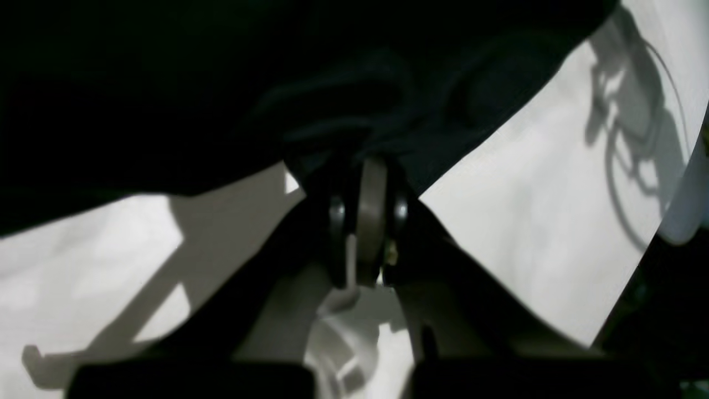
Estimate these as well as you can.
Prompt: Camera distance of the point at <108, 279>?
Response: 9.1 cm

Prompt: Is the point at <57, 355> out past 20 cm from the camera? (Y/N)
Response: N

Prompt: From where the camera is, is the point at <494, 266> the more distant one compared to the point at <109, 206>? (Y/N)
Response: Y

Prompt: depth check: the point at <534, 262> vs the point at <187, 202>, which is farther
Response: the point at <534, 262>

